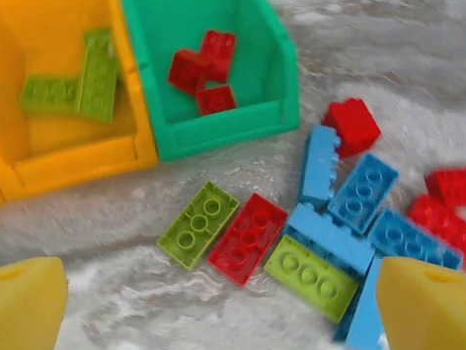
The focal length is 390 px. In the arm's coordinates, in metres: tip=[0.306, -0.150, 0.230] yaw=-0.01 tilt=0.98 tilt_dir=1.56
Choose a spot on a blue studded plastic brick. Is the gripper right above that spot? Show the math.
Blue studded plastic brick: pixel (355, 204)
Where the gripper would land: (219, 333)
Offset right in the image ≈ 0.106 m
Offset up in the image ≈ 0.089 m
Image right, in the arm's axes = (cos(yaw), sin(yaw)) = (cos(-0.01), sin(-0.01)) = (1.000, -0.010)
Image up, in the arm's axes = (-sin(yaw), cos(yaw)) = (0.010, 1.000)
Move = offset right × image right + offset up × image up = 0.106 × (1.000, -0.010) + 0.089 × (0.010, 1.000) = (0.107, 0.088) m
New position = tip + move = (0.306, -0.150) + (0.107, 0.088) = (0.413, -0.062) m
Length of the move = √(0.107² + 0.088²) = 0.139 m
Lined up (within 0.02 m)? 0.139 ≥ 0.02, so no
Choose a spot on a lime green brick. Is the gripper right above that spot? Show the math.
Lime green brick: pixel (325, 286)
Where the gripper would land: (219, 333)
Offset right in the image ≈ 0.078 m
Offset up in the image ≈ 0.031 m
Image right, in the arm's axes = (cos(yaw), sin(yaw)) = (cos(-0.01), sin(-0.01)) = (1.000, -0.010)
Image up, in the arm's axes = (-sin(yaw), cos(yaw)) = (0.010, 1.000)
Move = offset right × image right + offset up × image up = 0.078 × (1.000, -0.010) + 0.031 × (0.010, 1.000) = (0.078, 0.030) m
New position = tip + move = (0.306, -0.150) + (0.078, 0.030) = (0.384, -0.120) m
Length of the move = √(0.078² + 0.030²) = 0.084 m
Lined up (within 0.02 m)? 0.084 ≥ 0.02, so no
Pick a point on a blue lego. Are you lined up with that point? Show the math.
Blue lego: pixel (314, 230)
Where the gripper would land: (219, 333)
Offset right in the image ≈ 0.068 m
Offset up in the image ≈ 0.065 m
Image right, in the arm's axes = (cos(yaw), sin(yaw)) = (cos(-0.01), sin(-0.01)) = (1.000, -0.010)
Image up, in the arm's axes = (-sin(yaw), cos(yaw)) = (0.010, 1.000)
Move = offset right × image right + offset up × image up = 0.068 × (1.000, -0.010) + 0.065 × (0.010, 1.000) = (0.069, 0.064) m
New position = tip + move = (0.306, -0.150) + (0.069, 0.064) = (0.375, -0.086) m
Length of the move = √(0.069² + 0.064²) = 0.094 m
Lined up (within 0.02 m)? 0.094 ≥ 0.02, so no
